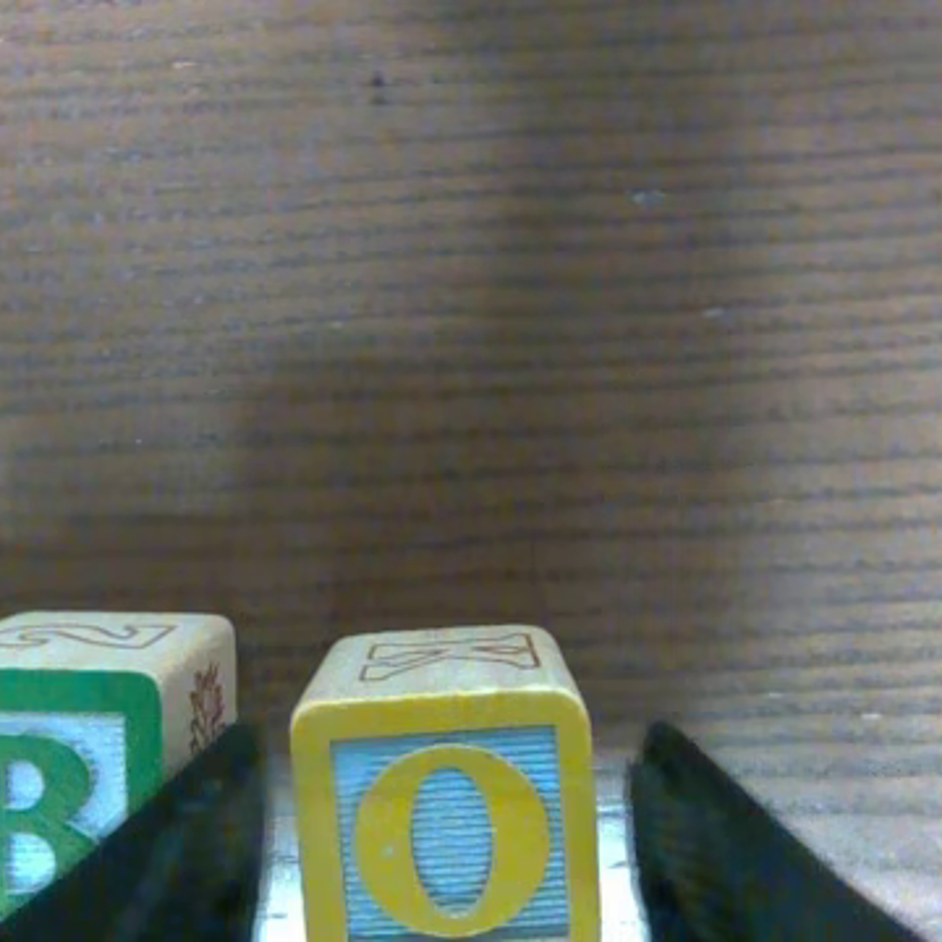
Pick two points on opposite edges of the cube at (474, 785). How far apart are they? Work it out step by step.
True size ≈ 2.9 cm
Endpoints: (298, 790), (593, 782)
Size in pixels = √((593 − 298)² + (790 − 782)²) = 295 px
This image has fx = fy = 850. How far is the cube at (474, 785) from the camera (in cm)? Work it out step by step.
Depth = focal length × true size / size in pixels = 850 × 2.9 / 295 = 8.4 cm
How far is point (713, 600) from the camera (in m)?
0.113
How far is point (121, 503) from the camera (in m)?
0.113
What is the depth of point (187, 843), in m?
0.071
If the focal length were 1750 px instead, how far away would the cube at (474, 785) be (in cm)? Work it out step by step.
Depth = focal length × true size / size in pixels = 1750 × 2.9 / 295 = 17.2 cm
